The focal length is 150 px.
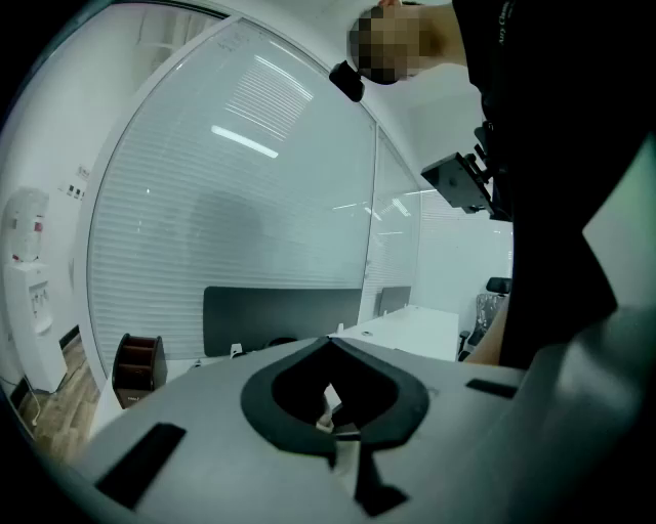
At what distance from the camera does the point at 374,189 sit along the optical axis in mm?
1000

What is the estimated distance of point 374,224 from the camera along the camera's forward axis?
1.010m

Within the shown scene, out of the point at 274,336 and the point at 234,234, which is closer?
the point at 234,234

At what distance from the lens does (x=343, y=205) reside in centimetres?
79.9

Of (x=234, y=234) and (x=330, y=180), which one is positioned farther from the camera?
(x=330, y=180)

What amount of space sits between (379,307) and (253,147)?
47.45 inches

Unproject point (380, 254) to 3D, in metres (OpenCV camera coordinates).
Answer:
(0.374, -0.049, 1.080)

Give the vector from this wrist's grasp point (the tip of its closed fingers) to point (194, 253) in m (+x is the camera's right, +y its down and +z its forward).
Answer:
(-0.409, -0.077, 0.266)

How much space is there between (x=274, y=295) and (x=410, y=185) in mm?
1783

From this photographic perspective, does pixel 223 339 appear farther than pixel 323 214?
No

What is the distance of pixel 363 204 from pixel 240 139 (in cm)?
73.0

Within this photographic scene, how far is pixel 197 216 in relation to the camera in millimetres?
373

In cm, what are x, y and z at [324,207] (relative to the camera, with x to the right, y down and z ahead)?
(-2.1, -25.6, 71.0)

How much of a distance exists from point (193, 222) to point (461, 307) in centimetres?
224.0

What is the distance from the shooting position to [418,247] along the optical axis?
1748 mm

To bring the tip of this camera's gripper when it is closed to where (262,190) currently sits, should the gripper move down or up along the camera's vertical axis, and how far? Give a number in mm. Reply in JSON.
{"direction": "up", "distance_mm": 309}

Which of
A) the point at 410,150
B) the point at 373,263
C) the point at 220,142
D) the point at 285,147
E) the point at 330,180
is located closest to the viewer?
the point at 220,142

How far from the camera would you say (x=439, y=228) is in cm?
165.1

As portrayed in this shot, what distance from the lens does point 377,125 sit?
1.047 m

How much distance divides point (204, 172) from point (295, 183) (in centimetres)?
34.4

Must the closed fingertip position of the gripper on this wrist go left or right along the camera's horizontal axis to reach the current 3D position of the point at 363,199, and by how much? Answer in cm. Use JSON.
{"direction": "right", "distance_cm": 20.9}

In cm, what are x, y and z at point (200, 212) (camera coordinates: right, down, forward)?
(-38.8, -14.8, 37.8)

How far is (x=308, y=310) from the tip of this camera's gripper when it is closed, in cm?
54.9

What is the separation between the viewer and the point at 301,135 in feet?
1.949

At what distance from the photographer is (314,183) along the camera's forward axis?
66.2 cm

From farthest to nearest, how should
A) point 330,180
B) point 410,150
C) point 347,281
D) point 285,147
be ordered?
point 410,150 > point 347,281 > point 330,180 > point 285,147

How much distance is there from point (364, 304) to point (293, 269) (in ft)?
1.854
